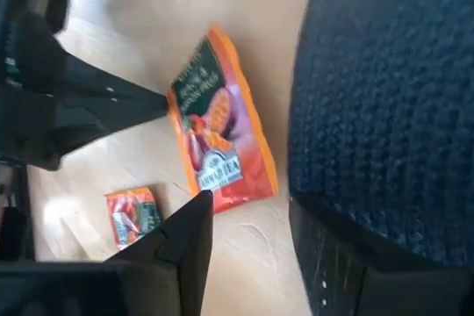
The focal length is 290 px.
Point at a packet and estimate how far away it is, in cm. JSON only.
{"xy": [227, 161], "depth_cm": 12.3}
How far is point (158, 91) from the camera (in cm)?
17.1
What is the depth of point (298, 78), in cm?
10.7
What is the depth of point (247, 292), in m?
0.15
